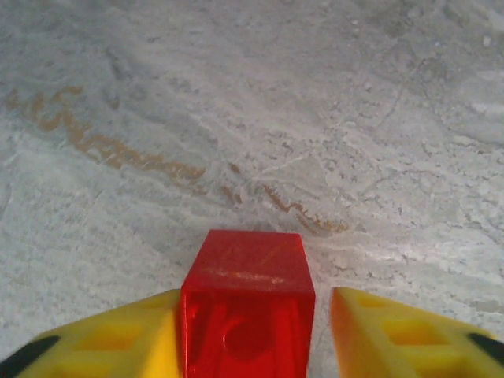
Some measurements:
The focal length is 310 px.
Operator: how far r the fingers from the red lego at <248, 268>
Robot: 0.018 metres
